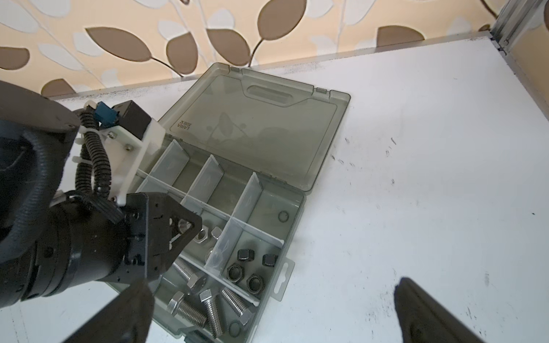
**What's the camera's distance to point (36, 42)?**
About 47.7 cm.

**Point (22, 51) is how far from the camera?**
It's 49.3 cm away.

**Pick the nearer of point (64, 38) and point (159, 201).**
That's point (159, 201).

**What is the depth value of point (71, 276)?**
Estimated at 16.8 cm.

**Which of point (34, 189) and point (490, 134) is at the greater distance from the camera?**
It's point (490, 134).

